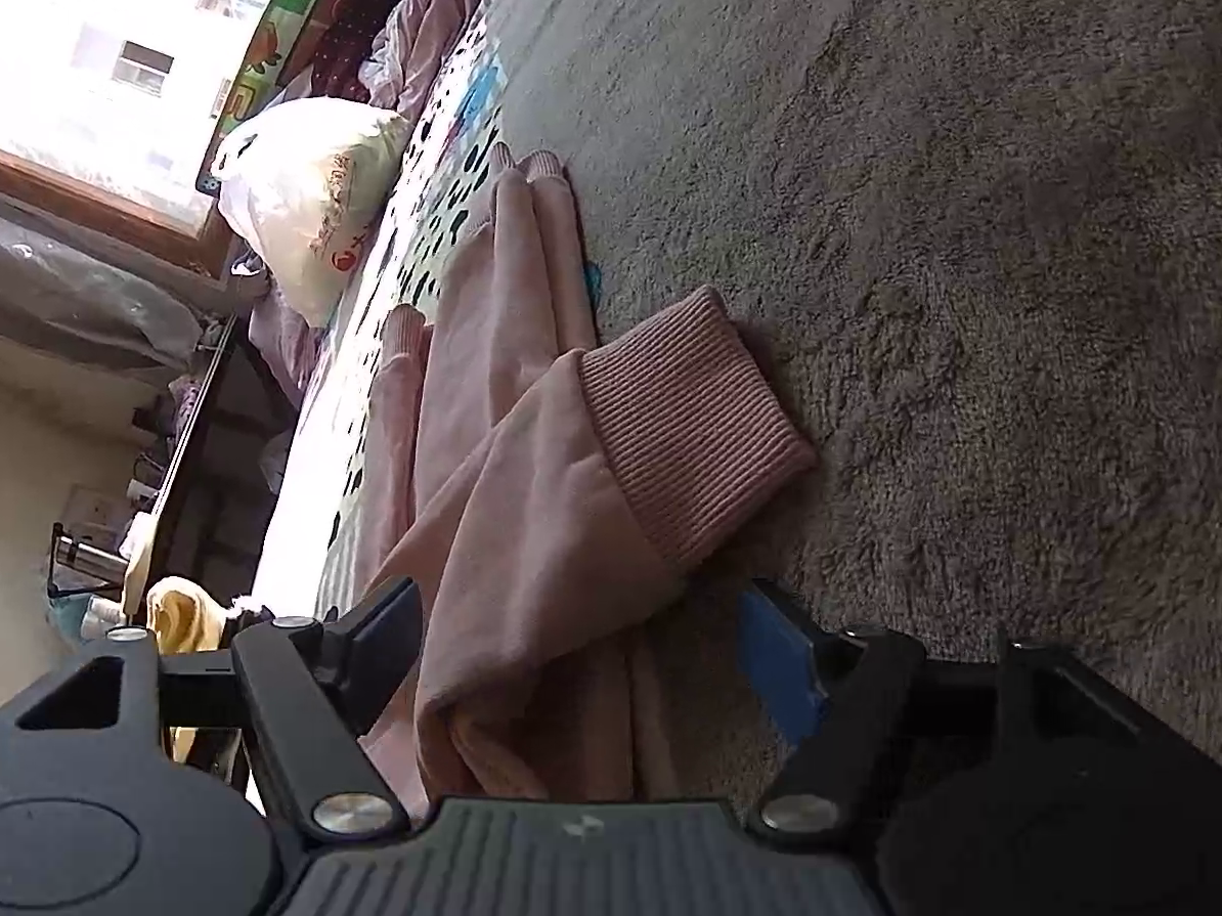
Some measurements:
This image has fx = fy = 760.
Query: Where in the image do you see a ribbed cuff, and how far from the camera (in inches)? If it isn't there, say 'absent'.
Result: (691, 408), 6 inches
